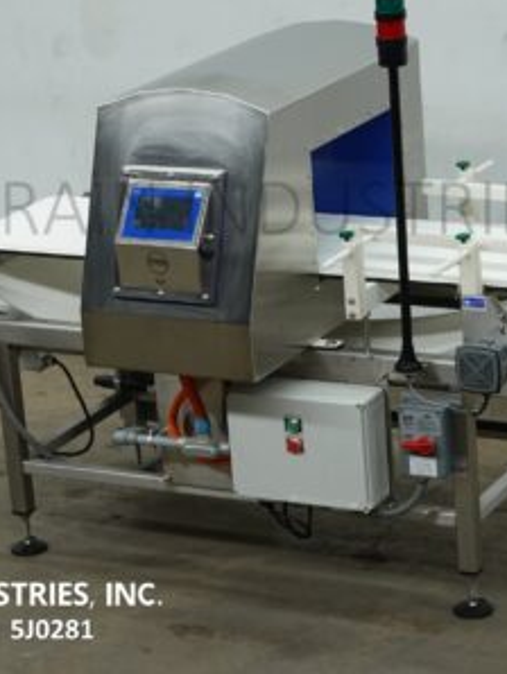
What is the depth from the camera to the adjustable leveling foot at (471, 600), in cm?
602.6
